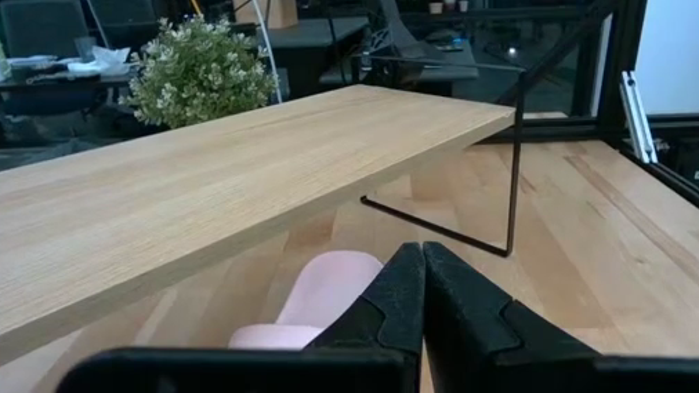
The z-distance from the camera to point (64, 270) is 19.5 centimetres.
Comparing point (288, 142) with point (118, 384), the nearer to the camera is point (118, 384).
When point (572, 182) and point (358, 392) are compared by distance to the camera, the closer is point (358, 392).
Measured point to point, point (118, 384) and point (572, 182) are 62.1 centimetres apart.
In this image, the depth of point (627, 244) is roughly 43.2 centimetres.
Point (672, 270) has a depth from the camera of 39.0 centimetres.
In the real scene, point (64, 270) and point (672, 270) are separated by 45.9 centimetres, point to point.
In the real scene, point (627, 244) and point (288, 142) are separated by 35.2 centimetres, point to point.
